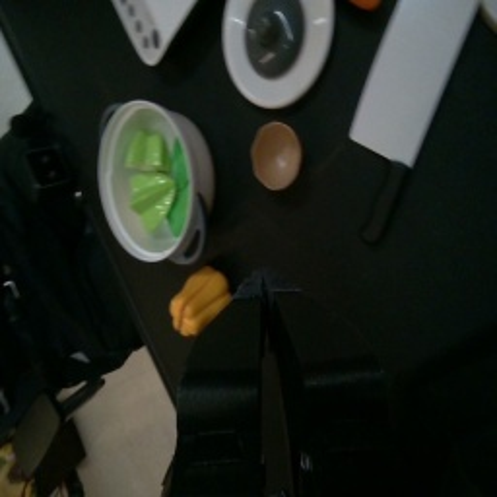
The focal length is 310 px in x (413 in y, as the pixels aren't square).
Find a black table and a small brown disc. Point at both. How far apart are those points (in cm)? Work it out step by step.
Black table: at (387, 292), depth ≈ 27.0 cm
Small brown disc: at (278, 156), depth ≈ 28.0 cm
Gap in the image plane ≈ 13.3 cm
Depth gap = 28.0 - 27.0 = 1.0 cm
Distance = √(gap in the image plane² + depth gap²) = √(13.3² + 1.0²) = 13.3 cm
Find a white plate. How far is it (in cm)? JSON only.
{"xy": [278, 47], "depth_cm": 26.7}
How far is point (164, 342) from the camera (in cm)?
40.3
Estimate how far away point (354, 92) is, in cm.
26.0
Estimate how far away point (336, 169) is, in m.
0.28
